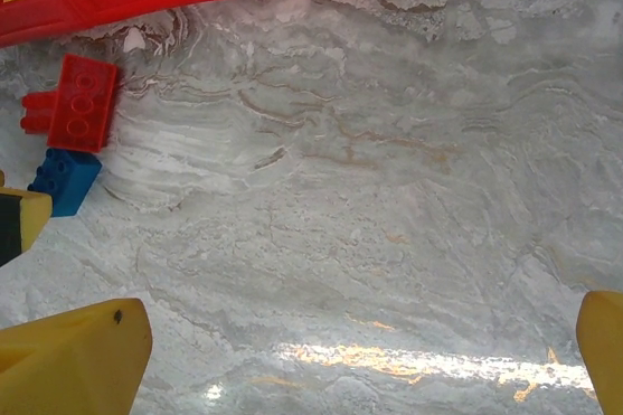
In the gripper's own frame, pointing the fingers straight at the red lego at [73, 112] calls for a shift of 197 mm left and 31 mm down.
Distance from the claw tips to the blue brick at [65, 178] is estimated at 300 mm.
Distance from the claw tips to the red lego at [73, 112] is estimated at 292 mm.
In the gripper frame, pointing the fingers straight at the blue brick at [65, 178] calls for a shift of 209 mm left and 76 mm down.
